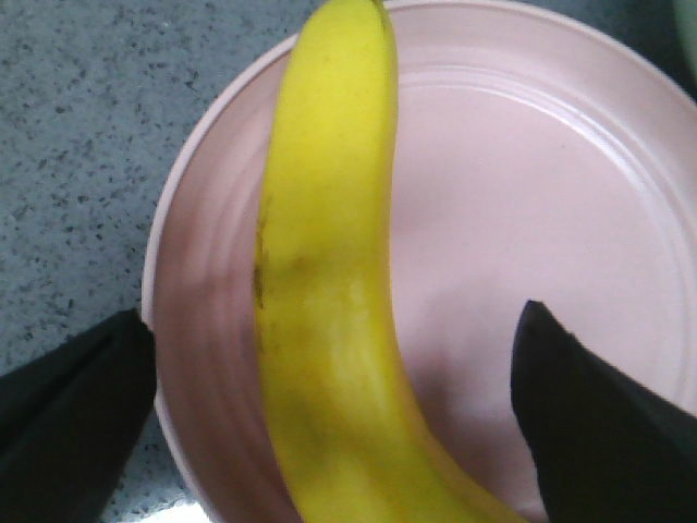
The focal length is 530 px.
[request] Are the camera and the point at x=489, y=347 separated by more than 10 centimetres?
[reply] Yes
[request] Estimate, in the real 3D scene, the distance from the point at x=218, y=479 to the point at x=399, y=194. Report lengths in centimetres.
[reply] 10.5 centimetres
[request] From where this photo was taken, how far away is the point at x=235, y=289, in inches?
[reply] 6.3 inches
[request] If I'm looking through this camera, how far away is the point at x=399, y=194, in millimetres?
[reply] 188 millimetres
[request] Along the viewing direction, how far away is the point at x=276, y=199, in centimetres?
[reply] 13.6 centimetres
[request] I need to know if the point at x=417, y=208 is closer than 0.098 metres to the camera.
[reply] No
